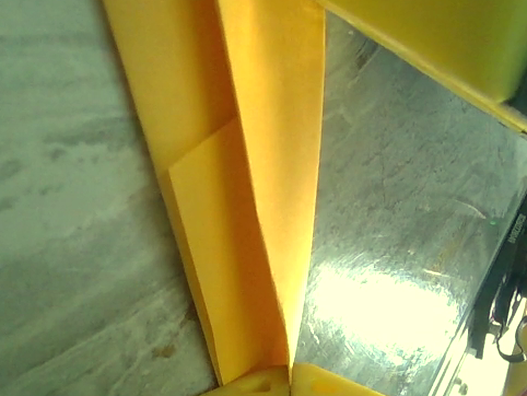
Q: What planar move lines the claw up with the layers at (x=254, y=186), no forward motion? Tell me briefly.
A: It needs 0.006 meters to the left and 0.047 meters up.
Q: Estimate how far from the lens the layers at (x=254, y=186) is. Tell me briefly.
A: Around 0.072 meters.
